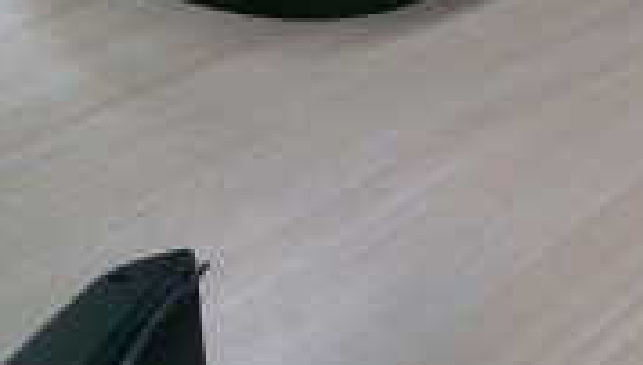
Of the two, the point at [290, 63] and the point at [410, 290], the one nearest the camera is the point at [410, 290].
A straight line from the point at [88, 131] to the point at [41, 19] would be 3.3 centimetres long.
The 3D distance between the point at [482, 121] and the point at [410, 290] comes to 5.4 centimetres.
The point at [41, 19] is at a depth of 18.9 centimetres.
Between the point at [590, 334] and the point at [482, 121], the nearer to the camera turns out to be the point at [590, 334].
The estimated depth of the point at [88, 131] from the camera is 17.4 centimetres.
